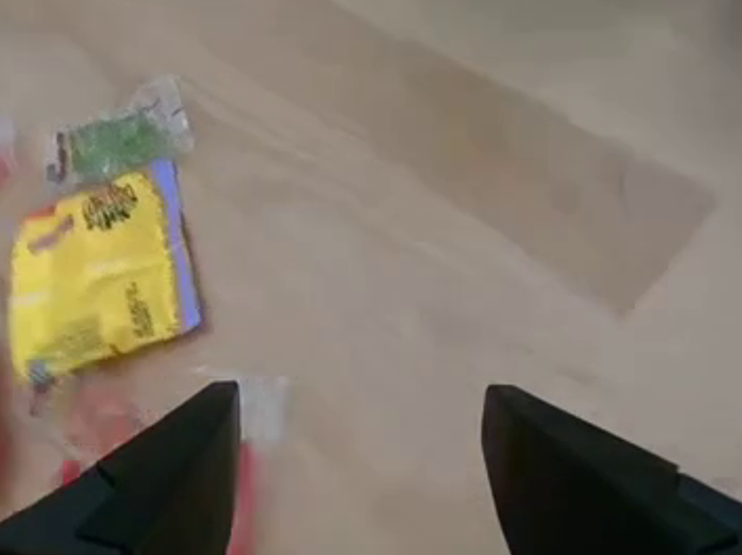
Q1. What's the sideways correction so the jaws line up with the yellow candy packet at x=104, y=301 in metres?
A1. left: 0.085

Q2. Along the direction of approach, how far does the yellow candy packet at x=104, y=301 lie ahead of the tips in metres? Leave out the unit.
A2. 0.145

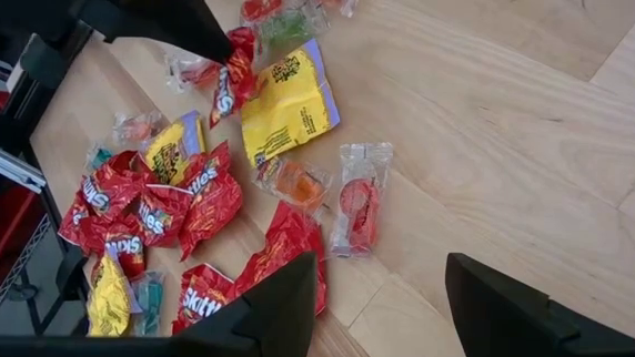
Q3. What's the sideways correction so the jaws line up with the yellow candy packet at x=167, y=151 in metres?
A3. left: 0.177

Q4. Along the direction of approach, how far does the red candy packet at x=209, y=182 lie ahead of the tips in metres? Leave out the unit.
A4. 0.174

